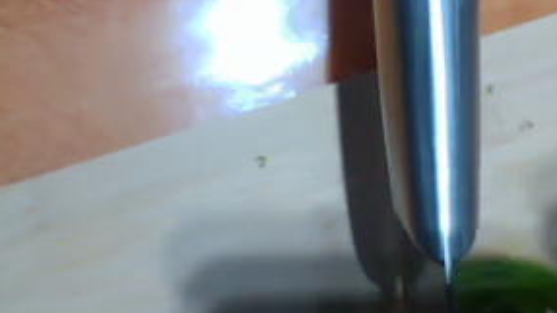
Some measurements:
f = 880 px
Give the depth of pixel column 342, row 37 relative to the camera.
Roughly 29.9 cm.
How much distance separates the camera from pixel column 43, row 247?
That's 27.9 cm.
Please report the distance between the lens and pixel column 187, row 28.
Close to 29.7 cm.
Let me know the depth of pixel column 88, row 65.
Roughly 29.6 cm from the viewpoint.
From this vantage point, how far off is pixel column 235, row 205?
Approximately 28.1 cm.
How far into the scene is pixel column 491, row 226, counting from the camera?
28.5 cm.
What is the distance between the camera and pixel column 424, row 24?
Its depth is about 17.6 cm.
